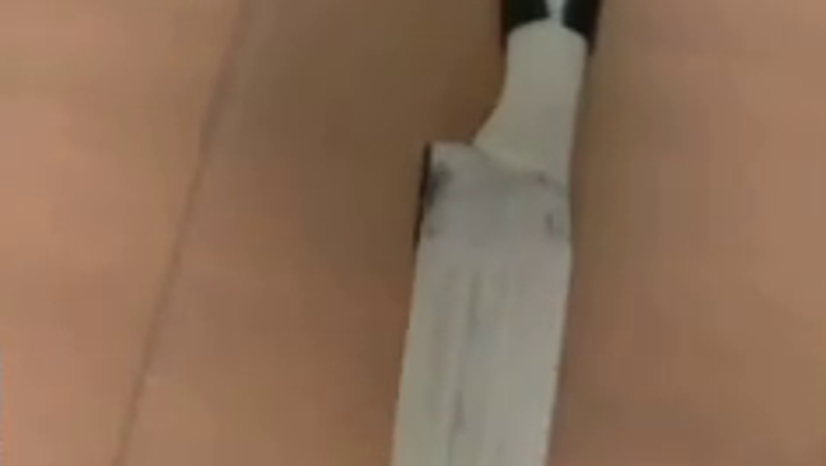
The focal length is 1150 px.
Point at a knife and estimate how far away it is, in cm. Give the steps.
Location: (488, 366)
Opposite edges: (413, 255), (573, 274)
Span in the image = √((573 - 413)² + (274 - 255)²) = 161 px
Physical span ≈ 4.7 cm
Depth = focal length · physical span / span in the image = 1150 · 4.7 / 161 = 33.6 cm
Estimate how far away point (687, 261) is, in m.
0.34
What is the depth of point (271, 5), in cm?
35.8
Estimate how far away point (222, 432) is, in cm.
32.6
